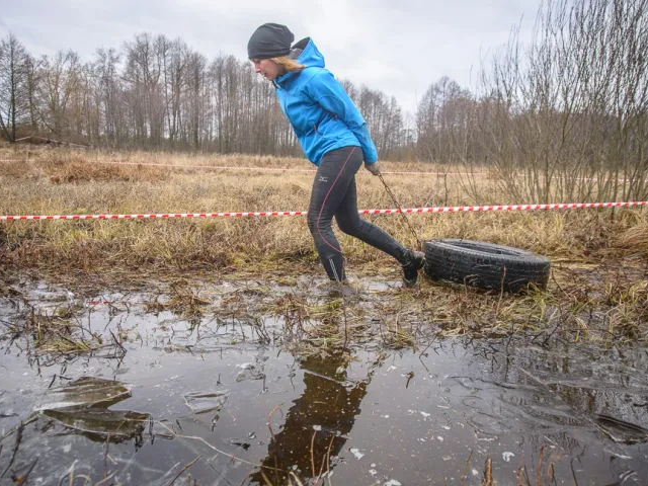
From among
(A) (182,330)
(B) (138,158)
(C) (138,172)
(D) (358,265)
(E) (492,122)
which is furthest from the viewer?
(B) (138,158)

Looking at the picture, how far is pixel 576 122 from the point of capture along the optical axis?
7.36m

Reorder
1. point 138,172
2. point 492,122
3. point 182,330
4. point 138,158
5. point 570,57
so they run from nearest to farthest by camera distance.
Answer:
point 182,330 → point 570,57 → point 492,122 → point 138,172 → point 138,158

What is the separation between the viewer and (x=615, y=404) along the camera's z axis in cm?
211

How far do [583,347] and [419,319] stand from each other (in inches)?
41.9

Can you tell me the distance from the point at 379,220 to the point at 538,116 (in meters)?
3.48

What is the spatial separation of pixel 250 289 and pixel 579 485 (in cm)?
292

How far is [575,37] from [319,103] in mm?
6008

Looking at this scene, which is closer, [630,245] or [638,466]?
[638,466]

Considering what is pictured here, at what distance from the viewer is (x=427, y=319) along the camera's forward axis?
329 centimetres

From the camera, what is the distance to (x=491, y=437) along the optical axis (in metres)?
1.85

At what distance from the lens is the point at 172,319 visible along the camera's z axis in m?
3.21

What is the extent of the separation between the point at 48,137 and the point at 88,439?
50275mm

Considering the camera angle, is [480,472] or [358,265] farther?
[358,265]

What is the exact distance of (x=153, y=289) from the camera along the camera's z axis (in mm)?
3987

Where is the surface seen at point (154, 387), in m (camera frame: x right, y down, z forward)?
(-0.89, 0.76, 2.19)

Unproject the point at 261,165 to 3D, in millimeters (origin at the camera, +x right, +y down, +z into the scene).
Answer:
(-4164, -5129, 27859)

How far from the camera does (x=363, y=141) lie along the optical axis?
12.1 ft

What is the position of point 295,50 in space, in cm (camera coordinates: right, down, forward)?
(-25, -161, 353)

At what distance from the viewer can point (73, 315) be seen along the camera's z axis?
3.12 metres

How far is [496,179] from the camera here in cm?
868

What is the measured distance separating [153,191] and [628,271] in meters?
8.73
